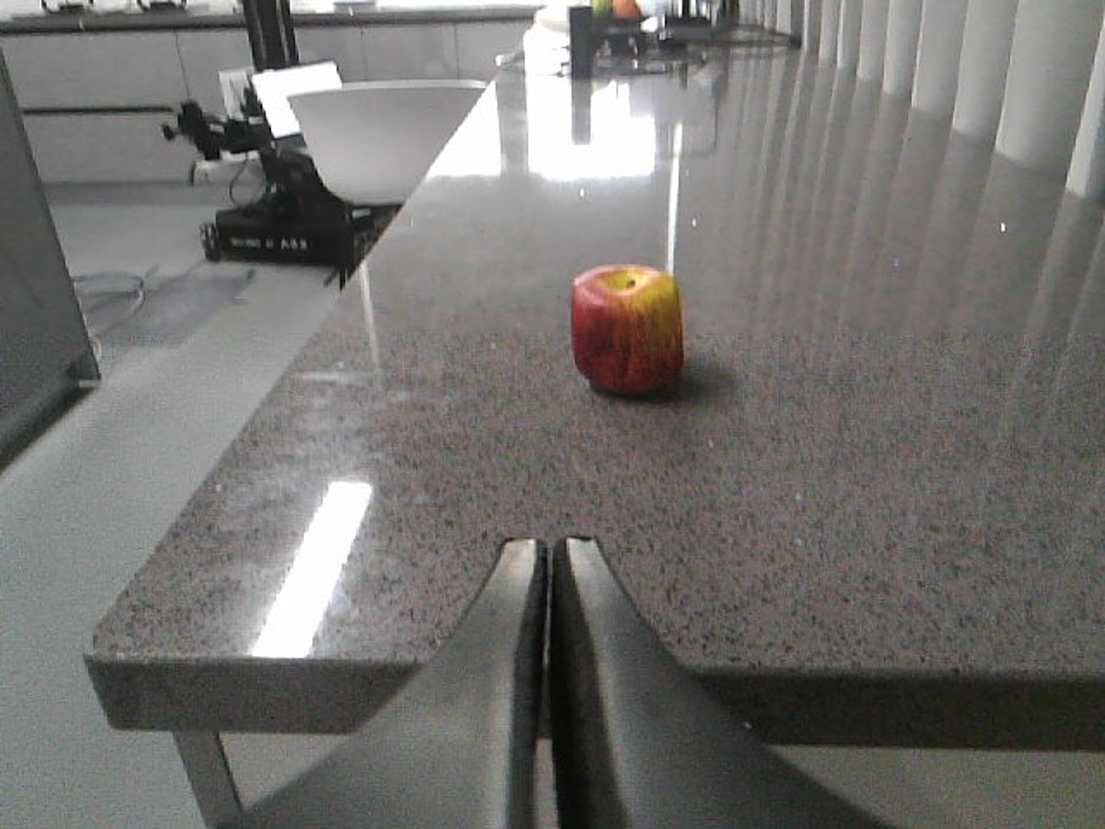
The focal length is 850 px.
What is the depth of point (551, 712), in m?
0.105
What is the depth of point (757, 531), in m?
0.366
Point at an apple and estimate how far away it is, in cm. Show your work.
Location: (627, 318)
Endpoints: (627, 265), (627, 394)
Size in the image = 394 − 265 = 129 px
Actual size ≈ 7.6 cm
Distance from the camera = focal length × actual size / size in the image = 850 × 7.6 / 129 = 50.1 cm
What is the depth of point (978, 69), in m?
0.956
